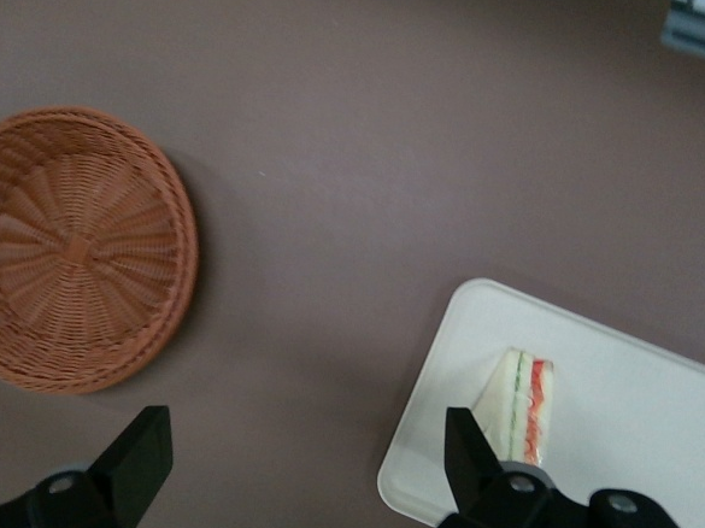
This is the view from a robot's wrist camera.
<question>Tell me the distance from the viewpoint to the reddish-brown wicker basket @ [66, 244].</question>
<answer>51.0 cm.</answer>
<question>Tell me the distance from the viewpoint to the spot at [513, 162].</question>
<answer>49.4 cm.</answer>
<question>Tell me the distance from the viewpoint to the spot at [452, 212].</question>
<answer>49.8 cm.</answer>
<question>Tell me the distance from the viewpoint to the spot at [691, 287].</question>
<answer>48.4 cm.</answer>
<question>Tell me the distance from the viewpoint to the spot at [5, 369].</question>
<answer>47.4 cm.</answer>
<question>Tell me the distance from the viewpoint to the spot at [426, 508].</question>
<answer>49.7 cm.</answer>
